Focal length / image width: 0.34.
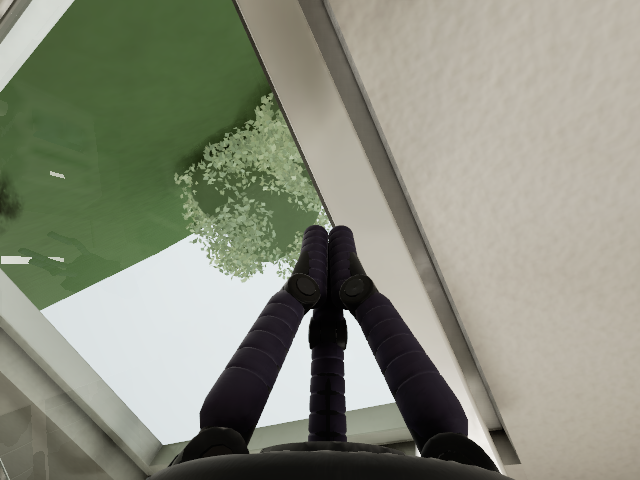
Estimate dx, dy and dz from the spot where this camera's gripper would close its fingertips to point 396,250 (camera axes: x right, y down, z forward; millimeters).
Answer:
(61, 3, 76)

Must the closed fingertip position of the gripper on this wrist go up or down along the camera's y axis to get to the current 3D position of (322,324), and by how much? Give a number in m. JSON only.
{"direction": "down", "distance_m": 0.030}

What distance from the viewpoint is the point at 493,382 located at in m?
0.346

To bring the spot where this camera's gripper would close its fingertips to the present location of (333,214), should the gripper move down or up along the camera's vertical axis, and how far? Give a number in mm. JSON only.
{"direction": "up", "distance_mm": 29}

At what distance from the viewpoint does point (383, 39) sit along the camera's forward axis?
234 millimetres

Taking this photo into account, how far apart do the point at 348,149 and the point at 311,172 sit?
4.0 centimetres

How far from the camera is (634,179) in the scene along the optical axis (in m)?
0.237

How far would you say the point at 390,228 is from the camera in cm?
20.4

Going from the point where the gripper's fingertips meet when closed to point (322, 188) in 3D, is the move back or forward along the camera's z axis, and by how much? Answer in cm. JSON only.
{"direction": "forward", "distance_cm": 8.7}

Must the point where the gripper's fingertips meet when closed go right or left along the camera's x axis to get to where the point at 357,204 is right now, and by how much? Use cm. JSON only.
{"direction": "right", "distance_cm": 2.8}

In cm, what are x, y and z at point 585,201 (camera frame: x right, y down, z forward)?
(27.8, -4.0, 25.1)

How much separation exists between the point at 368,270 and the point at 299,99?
164mm

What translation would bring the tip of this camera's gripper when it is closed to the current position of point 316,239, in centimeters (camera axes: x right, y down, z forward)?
(-0.6, -0.6, -1.0)

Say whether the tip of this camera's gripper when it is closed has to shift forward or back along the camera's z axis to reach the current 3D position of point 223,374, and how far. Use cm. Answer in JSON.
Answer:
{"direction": "back", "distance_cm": 7.0}

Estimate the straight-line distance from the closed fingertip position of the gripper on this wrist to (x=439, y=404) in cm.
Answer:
8.5

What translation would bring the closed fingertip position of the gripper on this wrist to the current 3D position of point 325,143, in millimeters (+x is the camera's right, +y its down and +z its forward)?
(0, -91, 81)

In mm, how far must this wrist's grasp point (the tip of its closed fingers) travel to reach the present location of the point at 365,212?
91

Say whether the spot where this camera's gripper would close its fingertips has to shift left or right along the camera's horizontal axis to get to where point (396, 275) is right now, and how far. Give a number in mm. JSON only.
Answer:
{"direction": "right", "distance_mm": 62}

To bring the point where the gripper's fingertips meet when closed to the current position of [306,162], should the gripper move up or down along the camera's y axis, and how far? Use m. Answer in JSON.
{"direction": "up", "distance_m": 0.078}

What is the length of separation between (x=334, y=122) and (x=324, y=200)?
0.067 meters
